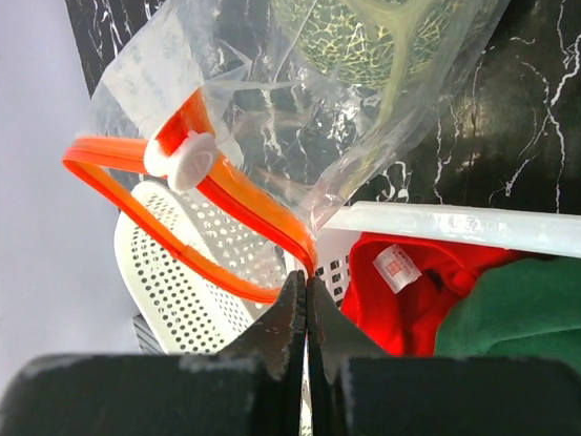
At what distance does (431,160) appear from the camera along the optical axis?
295 millimetres

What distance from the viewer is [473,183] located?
27.9 centimetres

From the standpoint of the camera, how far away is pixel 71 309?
774mm

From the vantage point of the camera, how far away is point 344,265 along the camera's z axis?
293 mm

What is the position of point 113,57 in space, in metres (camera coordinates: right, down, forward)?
(-0.233, -0.213, 0.557)

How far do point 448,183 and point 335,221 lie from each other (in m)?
0.107

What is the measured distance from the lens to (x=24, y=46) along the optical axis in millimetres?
624

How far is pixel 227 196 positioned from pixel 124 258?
513 mm

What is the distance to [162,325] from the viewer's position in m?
0.562

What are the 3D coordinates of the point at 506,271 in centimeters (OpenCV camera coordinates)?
(10.4, 2.6, 19.0)

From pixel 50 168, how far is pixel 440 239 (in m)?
0.684

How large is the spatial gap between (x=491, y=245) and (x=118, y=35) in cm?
53.0

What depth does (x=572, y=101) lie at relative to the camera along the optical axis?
0.735 ft

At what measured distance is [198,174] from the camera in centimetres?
8.1

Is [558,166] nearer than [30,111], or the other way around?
[558,166]

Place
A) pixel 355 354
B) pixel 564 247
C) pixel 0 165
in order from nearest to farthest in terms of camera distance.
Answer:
pixel 355 354 < pixel 564 247 < pixel 0 165

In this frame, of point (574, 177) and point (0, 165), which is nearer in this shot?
point (574, 177)

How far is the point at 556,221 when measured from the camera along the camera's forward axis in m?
0.154

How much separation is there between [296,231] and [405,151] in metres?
0.237

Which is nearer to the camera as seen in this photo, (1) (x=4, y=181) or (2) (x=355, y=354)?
(2) (x=355, y=354)

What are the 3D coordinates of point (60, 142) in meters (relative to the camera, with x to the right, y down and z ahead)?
(-0.375, -0.123, 0.689)

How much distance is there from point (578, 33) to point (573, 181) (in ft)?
0.268

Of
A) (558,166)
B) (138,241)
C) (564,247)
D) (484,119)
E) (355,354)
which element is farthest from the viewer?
(138,241)
